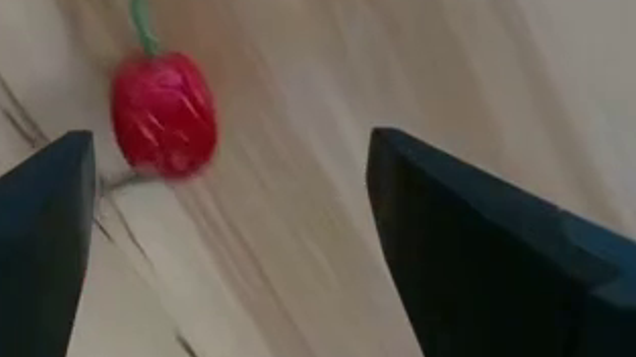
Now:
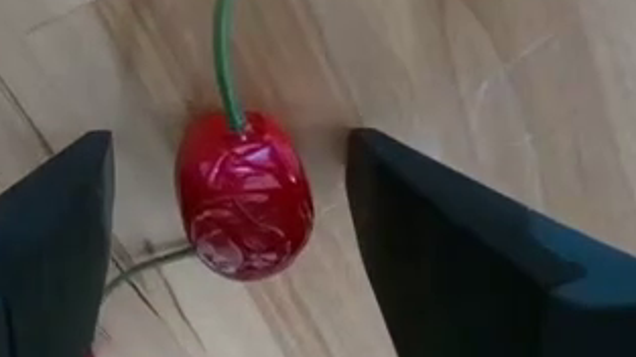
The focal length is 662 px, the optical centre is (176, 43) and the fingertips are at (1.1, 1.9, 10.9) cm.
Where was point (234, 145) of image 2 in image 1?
[152, 73]
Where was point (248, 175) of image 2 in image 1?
[163, 94]
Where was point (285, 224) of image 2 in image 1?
[196, 132]
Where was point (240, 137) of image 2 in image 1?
[155, 64]
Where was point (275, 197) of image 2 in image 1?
[185, 110]
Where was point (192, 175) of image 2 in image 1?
[120, 101]
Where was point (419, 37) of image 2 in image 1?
out of view
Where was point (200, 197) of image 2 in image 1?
[128, 118]
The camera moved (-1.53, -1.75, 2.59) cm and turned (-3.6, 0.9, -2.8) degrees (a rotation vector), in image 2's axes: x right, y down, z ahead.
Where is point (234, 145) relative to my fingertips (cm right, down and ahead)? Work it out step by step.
Match in image 1: (152, 73)
Lens distortion: small
Without the rotation = (152, 73) rotated by (3.6, -0.9, 2.8) degrees = (141, 30)
Shift in y = 30 - 145 = -115 px
Pixels from centre = 30 - 43 = -13 px
Depth = (focal length · move down - pixels from centre · move ahead) / shift = (662 · (-1.75) - (-13) · 2.59) / (-115) = (-1158.5 - (-33.67)) / (-115) = -1124.83 / (-115) = 9.8 cm
Right of the camera = (x - centre x) · depth / focal length = (234 - 176) · 9.8 / 662 = 0.9 cm
Down from the camera = (y - centre y) · depth / focal length = (145 - 43) · 9.8 / 662 = 1.5 cm
Offset = (right, down, depth) - fingertips = (0.9, 1.5, 9.8) - (1.1, 1.9, 10.9) = (-0.2, -0.4, -1.1) cm
Between the fingers? yes
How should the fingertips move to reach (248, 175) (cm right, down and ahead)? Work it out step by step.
Match in image 1: (163, 94)
Lens distortion: small
Without the rotation = (163, 94) rotated by (3.6, -0.9, 2.8) degrees = (151, 51)
Shift in y = 51 - 175 = -124 px
Pixels from centre = 51 - 43 = 8 px
Depth = (focal length · move down - pixels from centre · move ahead) / shift = (662 · (-1.75) - 8 · 2.59) / (-124) = (-1158.5 - 20.72) / (-124) = -1179.22 / (-124) = 9.5 cm
Right of the camera = (x - centre x) · depth / focal length = (248 - 176) · 9.5 / 662 = 1.0 cm
Down from the camera = (y - centre y) · depth / focal length = (175 - 43) · 9.5 / 662 = 1.9 cm
Offset = (right, down, depth) - fingertips = (1.0, 1.9, 9.5) - (1.1, 1.9, 10.9) = (-0.1, 0.0, -1.4) cm
Between the fingers? yes
